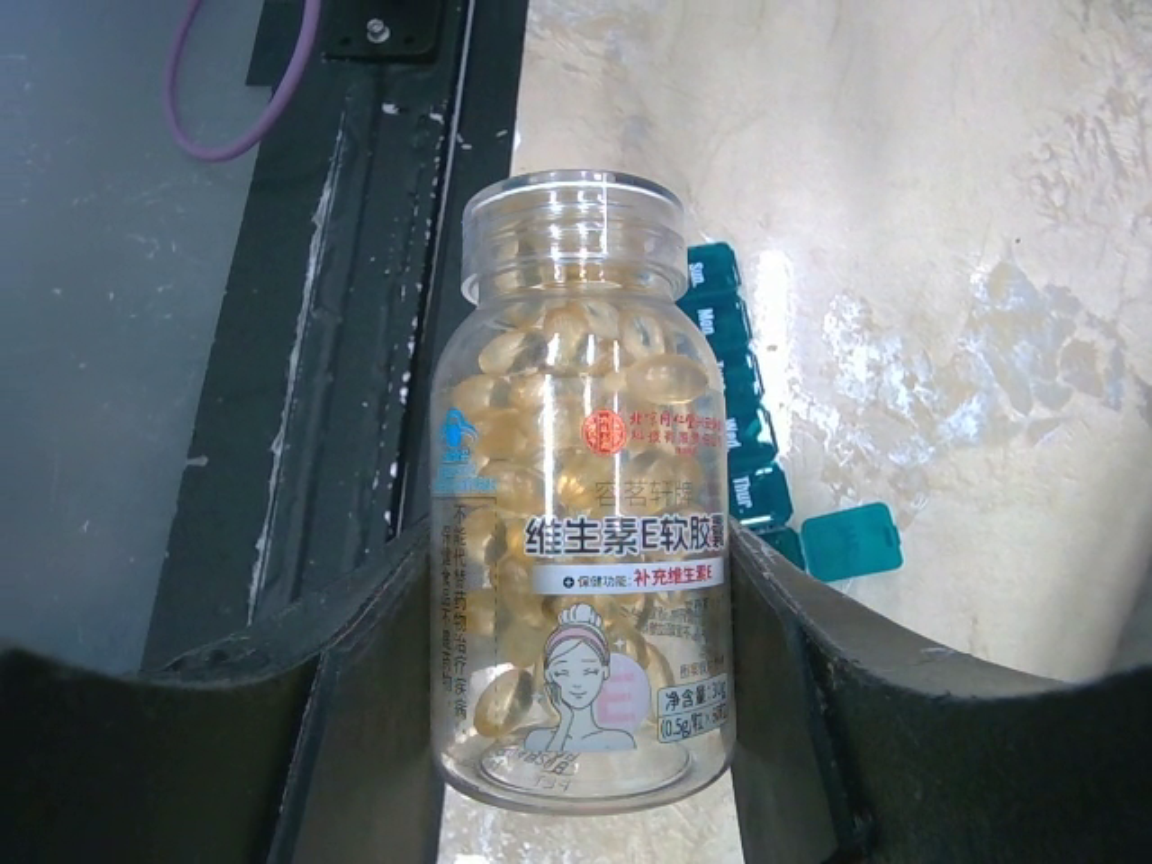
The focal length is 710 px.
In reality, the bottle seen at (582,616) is 0.046 m wide.
